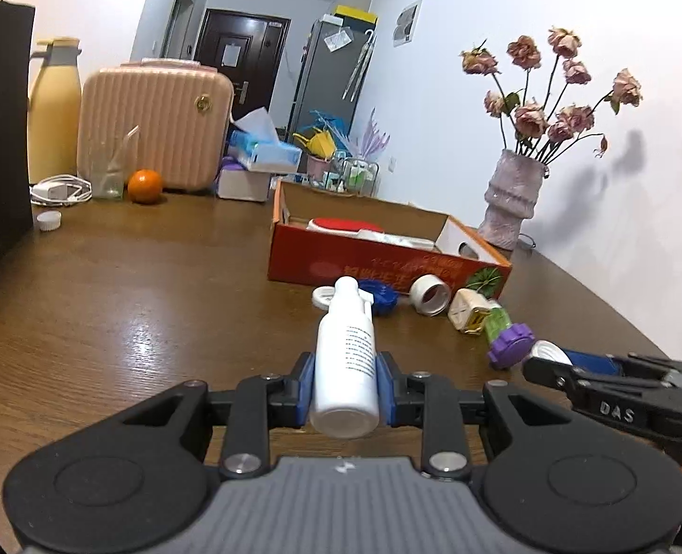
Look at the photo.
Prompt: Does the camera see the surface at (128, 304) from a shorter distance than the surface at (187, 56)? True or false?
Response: True

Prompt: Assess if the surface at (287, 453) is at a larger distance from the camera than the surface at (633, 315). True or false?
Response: False

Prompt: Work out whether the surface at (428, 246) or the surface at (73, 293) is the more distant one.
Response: It would be the surface at (428, 246).

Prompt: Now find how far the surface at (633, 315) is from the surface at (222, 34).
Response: That's roughly 5.000 metres.

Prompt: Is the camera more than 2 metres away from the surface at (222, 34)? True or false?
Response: True

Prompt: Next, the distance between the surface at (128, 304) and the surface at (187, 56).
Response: approx 4.582 metres

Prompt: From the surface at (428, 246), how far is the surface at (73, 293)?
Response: roughly 0.550 metres

